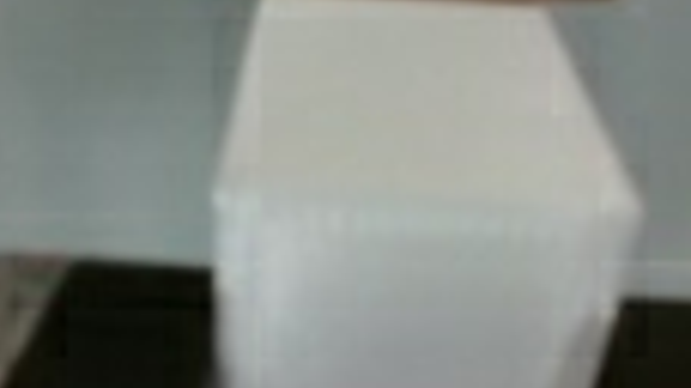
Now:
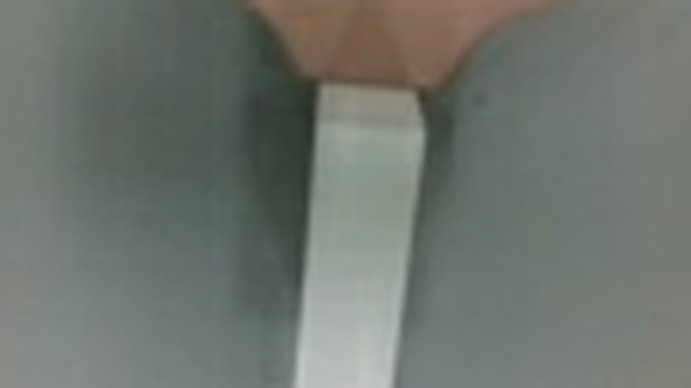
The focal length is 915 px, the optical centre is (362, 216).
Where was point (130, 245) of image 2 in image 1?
out of view
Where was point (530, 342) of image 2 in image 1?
out of view
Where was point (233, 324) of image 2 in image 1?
out of view
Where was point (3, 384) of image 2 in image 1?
out of view
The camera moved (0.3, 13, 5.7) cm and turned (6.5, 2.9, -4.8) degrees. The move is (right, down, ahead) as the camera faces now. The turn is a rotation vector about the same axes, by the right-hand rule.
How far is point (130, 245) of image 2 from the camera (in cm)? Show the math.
Same point in image 1: out of view, so can't triangulate
Depth by eye ~ 21.2 cm
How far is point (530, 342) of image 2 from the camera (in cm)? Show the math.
Same point in image 1: out of view, so can't triangulate
Depth by eye ~ 22.4 cm
